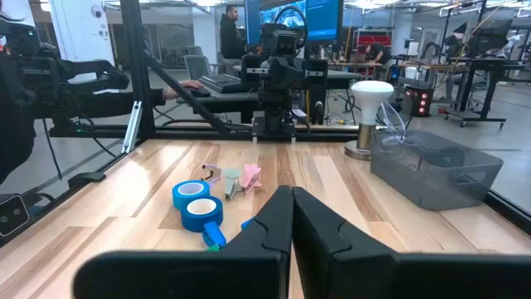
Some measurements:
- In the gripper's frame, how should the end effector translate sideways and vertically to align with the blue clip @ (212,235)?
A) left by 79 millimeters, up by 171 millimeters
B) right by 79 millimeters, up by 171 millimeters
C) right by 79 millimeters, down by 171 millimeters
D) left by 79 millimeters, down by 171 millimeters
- D) left by 79 millimeters, down by 171 millimeters
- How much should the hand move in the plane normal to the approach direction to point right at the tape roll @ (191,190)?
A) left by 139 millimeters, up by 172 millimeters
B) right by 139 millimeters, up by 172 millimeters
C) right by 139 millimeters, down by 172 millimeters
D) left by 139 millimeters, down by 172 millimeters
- D) left by 139 millimeters, down by 172 millimeters
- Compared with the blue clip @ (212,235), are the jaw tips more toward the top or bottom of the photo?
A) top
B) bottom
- A) top
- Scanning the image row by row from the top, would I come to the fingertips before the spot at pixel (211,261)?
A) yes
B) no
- A) yes
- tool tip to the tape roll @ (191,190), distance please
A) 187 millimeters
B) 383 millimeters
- B) 383 millimeters
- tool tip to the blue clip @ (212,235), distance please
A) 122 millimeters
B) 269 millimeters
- B) 269 millimeters
